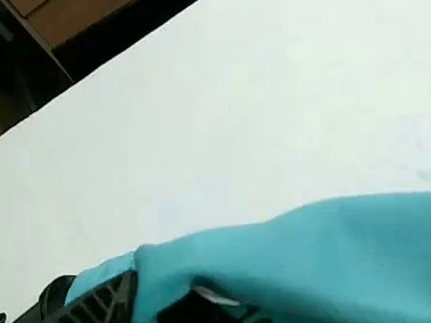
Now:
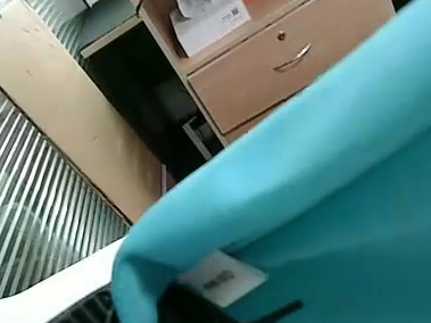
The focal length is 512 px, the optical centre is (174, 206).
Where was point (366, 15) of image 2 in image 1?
out of view
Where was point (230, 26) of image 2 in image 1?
out of view
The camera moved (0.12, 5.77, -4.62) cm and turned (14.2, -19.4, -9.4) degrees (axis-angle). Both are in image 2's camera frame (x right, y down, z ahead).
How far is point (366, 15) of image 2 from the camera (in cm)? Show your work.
Match in image 1: out of view, so can't triangulate
Depth by eye: about 150.4 cm
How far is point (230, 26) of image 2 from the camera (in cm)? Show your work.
Match in image 1: out of view, so can't triangulate
Depth by eye: about 160.9 cm
